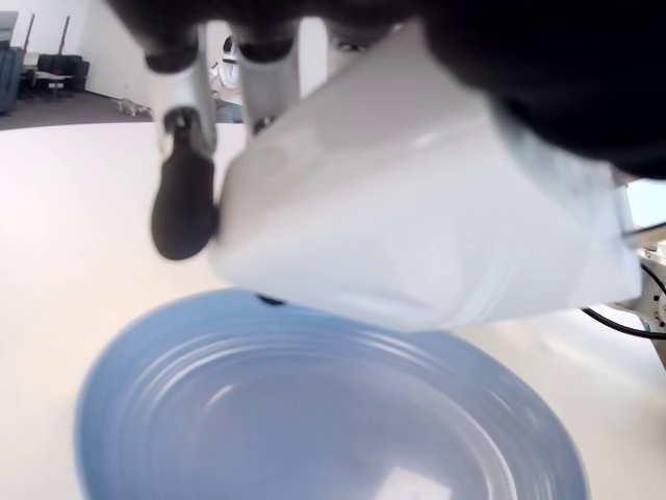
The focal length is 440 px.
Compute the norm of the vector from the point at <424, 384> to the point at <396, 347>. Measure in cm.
Straight line: 2.4 cm.
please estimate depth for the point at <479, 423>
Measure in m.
Roughly 0.159 m from the viewpoint.
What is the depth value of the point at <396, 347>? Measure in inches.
The camera is 7.7 in from the point at <396, 347>.
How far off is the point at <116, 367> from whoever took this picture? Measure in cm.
13.0 cm, roughly.
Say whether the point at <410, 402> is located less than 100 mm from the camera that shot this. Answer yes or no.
No.
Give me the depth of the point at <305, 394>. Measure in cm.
It's about 16.3 cm away.
